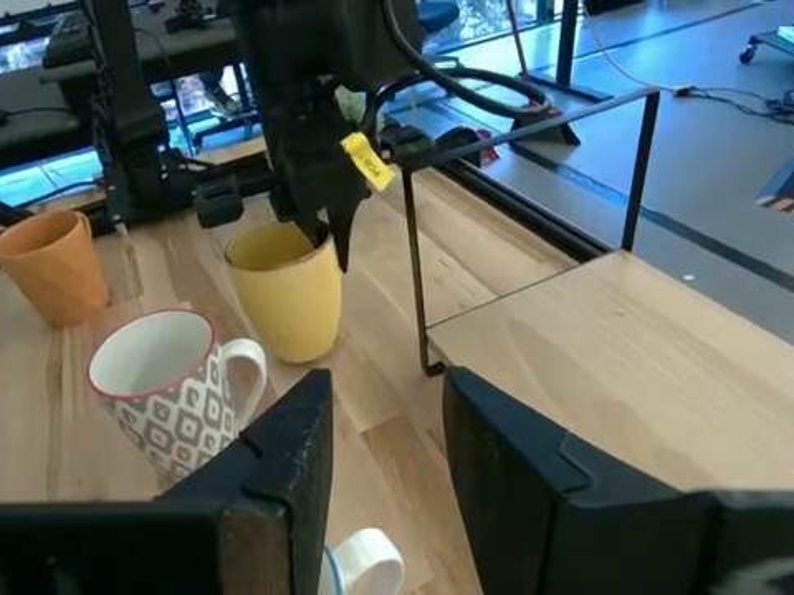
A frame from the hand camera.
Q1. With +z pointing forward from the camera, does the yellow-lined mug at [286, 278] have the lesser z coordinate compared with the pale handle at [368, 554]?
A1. no

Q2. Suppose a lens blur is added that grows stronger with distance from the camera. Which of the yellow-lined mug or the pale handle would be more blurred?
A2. the yellow-lined mug

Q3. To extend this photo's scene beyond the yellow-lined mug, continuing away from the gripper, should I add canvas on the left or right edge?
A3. left

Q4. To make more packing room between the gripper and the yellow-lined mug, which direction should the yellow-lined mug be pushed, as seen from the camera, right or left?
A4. left

